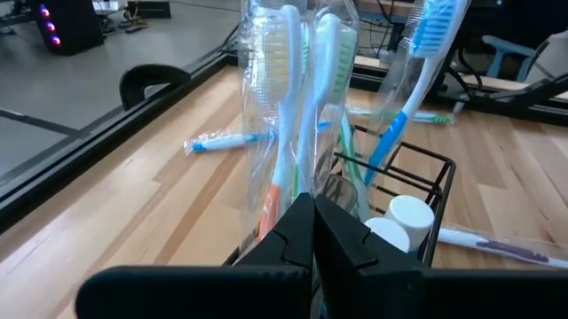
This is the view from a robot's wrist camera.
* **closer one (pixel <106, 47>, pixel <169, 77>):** pixel <169, 77>
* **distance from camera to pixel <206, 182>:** 29 centimetres
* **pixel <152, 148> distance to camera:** 33 centimetres
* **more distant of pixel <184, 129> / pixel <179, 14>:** pixel <179, 14>
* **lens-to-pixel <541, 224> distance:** 28 centimetres
